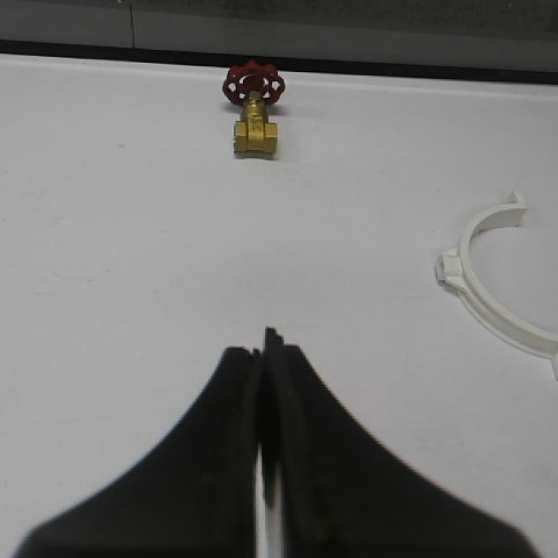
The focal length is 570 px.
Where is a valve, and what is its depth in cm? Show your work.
Location: (252, 86)
Edges: (251, 149), (255, 61)
Apparent size = √((255 − 251)² + (149 − 61)²) = 88 px
Real size ≈ 7.4 cm
Depth = focal length × real size ÷ apparent size = 570 × 7.4 ÷ 88 = 47.9 cm
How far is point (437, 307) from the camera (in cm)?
38.9
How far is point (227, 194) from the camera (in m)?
0.438
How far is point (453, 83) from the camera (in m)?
0.559
